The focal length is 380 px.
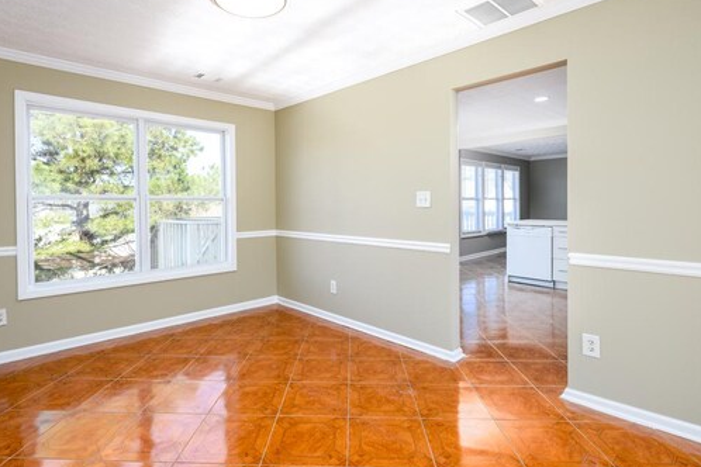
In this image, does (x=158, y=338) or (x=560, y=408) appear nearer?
(x=560, y=408)

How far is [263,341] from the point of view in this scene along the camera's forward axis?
3410mm

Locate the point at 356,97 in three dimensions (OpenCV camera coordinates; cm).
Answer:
(5, -128, 353)

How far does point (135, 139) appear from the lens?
137 inches

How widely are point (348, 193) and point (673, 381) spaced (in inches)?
102

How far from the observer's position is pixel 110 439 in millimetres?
1971

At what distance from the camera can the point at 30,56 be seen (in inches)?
110

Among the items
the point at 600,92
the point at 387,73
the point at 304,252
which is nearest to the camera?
the point at 600,92

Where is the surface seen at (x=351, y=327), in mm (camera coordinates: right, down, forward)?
(-6, 894, 3780)

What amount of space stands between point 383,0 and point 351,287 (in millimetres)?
2473

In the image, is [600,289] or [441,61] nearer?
[600,289]

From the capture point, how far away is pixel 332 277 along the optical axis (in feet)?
13.0

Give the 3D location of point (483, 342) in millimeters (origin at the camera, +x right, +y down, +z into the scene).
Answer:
(1135, 930, 3444)

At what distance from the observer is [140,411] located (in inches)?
88.3

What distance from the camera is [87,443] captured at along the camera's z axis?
193cm

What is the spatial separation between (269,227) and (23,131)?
244 cm

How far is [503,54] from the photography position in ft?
8.49

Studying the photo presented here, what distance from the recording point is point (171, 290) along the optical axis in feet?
12.3

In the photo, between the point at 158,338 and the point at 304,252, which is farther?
the point at 304,252

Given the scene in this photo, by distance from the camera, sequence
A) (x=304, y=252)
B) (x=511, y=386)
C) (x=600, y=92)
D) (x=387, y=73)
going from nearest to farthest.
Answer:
(x=600, y=92) < (x=511, y=386) < (x=387, y=73) < (x=304, y=252)

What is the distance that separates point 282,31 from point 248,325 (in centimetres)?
268

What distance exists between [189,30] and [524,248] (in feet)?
16.8

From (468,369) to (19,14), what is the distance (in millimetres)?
3806
